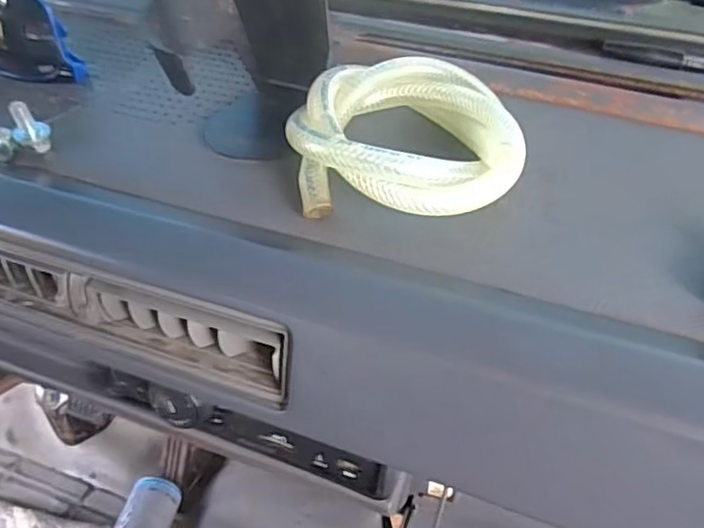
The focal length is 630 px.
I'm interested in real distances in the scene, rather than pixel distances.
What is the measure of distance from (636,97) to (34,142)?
316 millimetres

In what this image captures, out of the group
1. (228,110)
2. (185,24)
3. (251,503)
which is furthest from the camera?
(251,503)

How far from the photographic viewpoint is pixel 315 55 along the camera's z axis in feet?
1.07

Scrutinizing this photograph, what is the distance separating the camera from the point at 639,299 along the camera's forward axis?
243mm

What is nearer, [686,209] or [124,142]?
[686,209]

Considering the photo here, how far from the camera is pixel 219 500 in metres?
0.87

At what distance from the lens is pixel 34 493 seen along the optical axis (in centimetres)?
95.0

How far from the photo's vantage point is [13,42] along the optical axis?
0.41m

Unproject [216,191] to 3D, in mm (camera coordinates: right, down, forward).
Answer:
(-64, -35, 304)

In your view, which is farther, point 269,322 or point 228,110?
point 228,110

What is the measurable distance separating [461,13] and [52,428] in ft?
2.93

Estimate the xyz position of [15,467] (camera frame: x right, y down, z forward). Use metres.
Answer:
(-0.505, 0.306, 0.980)

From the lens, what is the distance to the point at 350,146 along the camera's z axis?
260 millimetres

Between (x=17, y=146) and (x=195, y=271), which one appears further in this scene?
(x=17, y=146)

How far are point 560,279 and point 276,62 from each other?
0.659 ft

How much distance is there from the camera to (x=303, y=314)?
248 mm

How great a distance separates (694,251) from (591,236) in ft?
0.14

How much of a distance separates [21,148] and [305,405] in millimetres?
206

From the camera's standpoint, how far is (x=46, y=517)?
2.881ft

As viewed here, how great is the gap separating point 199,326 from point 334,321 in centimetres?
6.9

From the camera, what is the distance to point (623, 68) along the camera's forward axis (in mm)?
351

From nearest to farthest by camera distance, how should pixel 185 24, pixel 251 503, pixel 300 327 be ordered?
pixel 300 327 → pixel 185 24 → pixel 251 503

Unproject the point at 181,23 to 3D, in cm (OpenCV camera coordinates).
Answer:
(-8.4, -11.8, 31.5)
